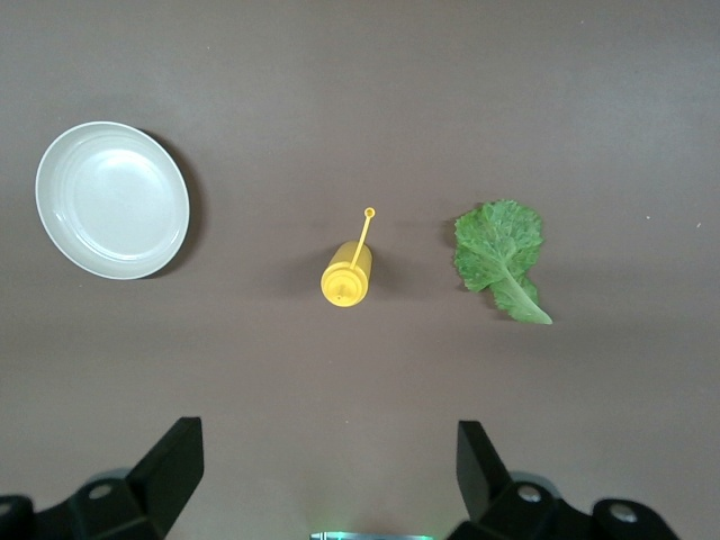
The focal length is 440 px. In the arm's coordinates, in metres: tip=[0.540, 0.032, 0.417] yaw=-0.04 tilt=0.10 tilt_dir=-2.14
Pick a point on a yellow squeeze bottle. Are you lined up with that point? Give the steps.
Yellow squeeze bottle: at (345, 276)
Where the gripper would land: (363, 275)
Gap right in the picture ≈ -0.016 m
Gap up in the picture ≈ 0.001 m
Picture right, in the arm's axes = (cos(yaw), sin(yaw)) = (cos(-0.04), sin(-0.04)) = (0.999, -0.040)
Picture up, in the arm's axes = (-sin(yaw), cos(yaw)) = (0.040, 0.999)
Move = gap right × picture right + gap up × picture up = -0.016 × (0.999, -0.040) + 0.001 × (0.040, 0.999) = (-0.016, 0.002) m
Goal = tip + move = (0.540, 0.032) + (-0.016, 0.002) = (0.524, 0.034) m
Length of the move = √((-0.016)² + 0.002²) = 0.016 m
Lined up (within 0.02 m)? 0.016 < 0.02, so yes
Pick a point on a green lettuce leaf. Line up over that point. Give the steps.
Green lettuce leaf: at (498, 235)
Where the gripper would land: (363, 275)
Gap right in the picture ≈ 0.165 m
Gap up in the picture ≈ 0.025 m
Picture right, in the arm's axes = (cos(yaw), sin(yaw)) = (cos(-0.04), sin(-0.04)) = (0.999, -0.040)
Picture up, in the arm's axes = (-sin(yaw), cos(yaw)) = (0.040, 0.999)
Move = gap right × picture right + gap up × picture up = 0.165 × (0.999, -0.040) + 0.025 × (0.040, 0.999) = (0.166, 0.018) m
Goal = tip + move = (0.540, 0.032) + (0.166, 0.018) = (0.706, 0.050) m
Length of the move = √(0.166² + 0.018²) = 0.167 m
Already lined up (within 0.02 m)? 0.167 ≥ 0.02, so no
